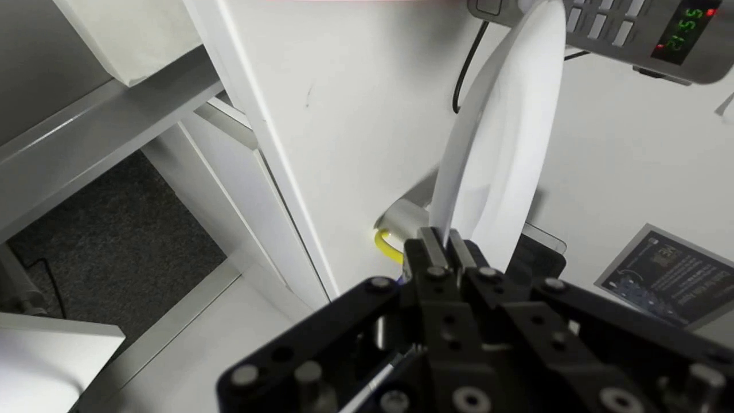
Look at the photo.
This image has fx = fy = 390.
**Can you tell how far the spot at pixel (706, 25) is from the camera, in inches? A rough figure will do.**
12 inches

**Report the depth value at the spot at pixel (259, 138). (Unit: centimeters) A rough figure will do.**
35 centimeters

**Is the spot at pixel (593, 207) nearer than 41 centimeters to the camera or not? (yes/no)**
No

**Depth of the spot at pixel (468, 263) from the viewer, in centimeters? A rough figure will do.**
14 centimeters

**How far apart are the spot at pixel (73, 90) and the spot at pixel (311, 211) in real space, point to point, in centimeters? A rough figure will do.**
25 centimeters

